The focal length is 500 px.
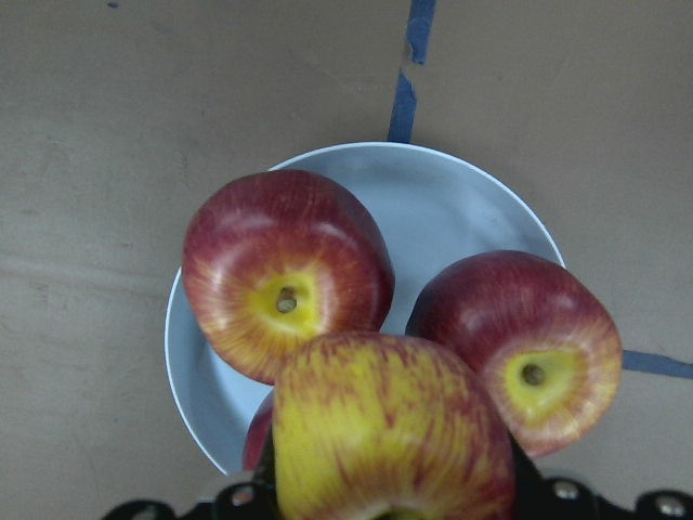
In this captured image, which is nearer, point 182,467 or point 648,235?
point 648,235

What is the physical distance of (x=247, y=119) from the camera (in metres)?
0.220

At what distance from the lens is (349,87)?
218 millimetres

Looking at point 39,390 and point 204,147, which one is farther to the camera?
point 39,390

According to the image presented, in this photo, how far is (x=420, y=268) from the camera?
233mm

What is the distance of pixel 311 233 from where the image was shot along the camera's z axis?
162 mm

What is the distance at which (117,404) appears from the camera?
0.814ft

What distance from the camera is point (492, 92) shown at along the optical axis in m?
0.220

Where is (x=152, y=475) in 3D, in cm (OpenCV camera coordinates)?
(-10.1, 11.0, 25.7)

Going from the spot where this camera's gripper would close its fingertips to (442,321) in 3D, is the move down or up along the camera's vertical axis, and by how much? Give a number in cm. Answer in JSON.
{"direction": "up", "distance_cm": 3.5}

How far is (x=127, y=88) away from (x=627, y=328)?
0.257 meters

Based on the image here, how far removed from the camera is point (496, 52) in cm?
21.6

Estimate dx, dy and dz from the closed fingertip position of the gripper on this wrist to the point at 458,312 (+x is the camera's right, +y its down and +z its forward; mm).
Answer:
(27, -39, 19)

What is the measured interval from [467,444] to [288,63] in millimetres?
169

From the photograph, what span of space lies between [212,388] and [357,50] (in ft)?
0.548

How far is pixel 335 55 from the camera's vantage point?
0.705 feet

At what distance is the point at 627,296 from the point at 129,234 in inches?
9.30

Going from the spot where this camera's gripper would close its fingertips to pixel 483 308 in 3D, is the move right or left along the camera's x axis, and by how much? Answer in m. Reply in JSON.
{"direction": "right", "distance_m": 0.035}

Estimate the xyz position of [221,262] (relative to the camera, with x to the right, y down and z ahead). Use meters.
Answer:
(-0.041, 0.001, 0.164)

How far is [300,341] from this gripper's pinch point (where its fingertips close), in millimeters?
42

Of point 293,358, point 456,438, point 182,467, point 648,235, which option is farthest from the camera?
point 182,467

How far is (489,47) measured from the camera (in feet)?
0.708

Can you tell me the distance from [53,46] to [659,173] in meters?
0.272

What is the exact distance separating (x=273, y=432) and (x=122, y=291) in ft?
0.451

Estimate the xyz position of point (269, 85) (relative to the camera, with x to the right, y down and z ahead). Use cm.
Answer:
(-3.4, -7.5, 21.7)

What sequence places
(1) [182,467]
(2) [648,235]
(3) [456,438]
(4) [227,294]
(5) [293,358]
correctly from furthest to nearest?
(1) [182,467]
(2) [648,235]
(4) [227,294]
(5) [293,358]
(3) [456,438]

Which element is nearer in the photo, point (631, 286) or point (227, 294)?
point (227, 294)
